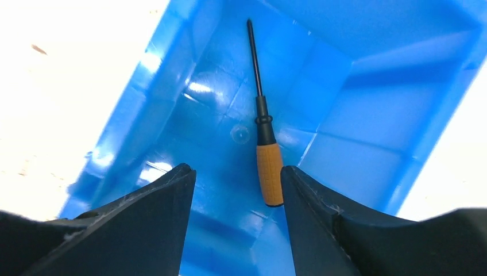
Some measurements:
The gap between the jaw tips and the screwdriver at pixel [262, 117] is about 8 cm.
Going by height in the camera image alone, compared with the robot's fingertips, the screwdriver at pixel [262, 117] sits higher.
